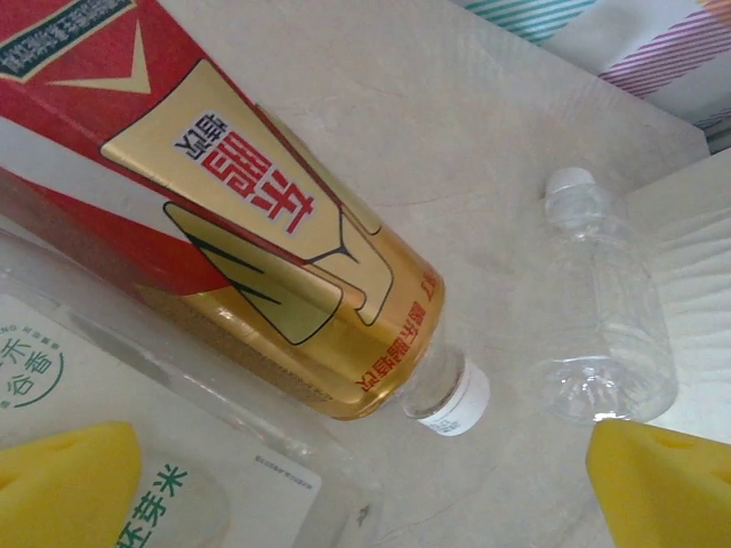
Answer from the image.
Panning which way, right or left, would bring the green-and-white label @ (160,457) through the centre of the view before it exits?
Left.
Which way does the green-and-white label @ (160,457) travel if it's shoved inward, toward the photo's middle, left or right?
Right.
If a printer prints this photo starting from its top edge, which of the green-and-white label @ (160,457) or the red-and-gold bottle @ (286,251) gets printed first?
The red-and-gold bottle.
Printing this photo line by line beginning at the top, would the red-and-gold bottle @ (286,251) start printing earlier than the green-and-white label @ (160,457)?
Yes.
